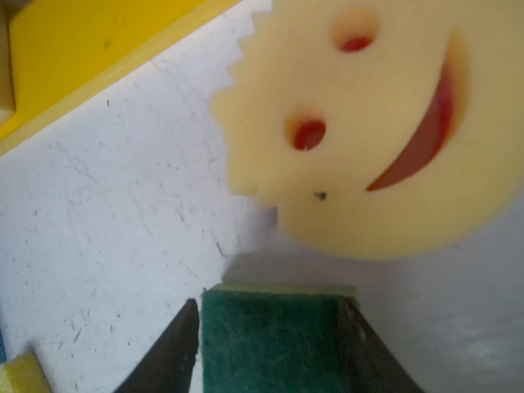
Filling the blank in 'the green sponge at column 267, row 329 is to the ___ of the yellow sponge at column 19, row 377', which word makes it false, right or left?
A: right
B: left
B
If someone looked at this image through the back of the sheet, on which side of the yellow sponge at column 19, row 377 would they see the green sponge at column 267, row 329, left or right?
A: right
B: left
B
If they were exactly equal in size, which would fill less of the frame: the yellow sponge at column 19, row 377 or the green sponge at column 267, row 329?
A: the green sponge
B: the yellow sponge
B
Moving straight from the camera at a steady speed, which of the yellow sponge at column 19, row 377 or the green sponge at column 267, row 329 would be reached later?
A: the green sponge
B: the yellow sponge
B
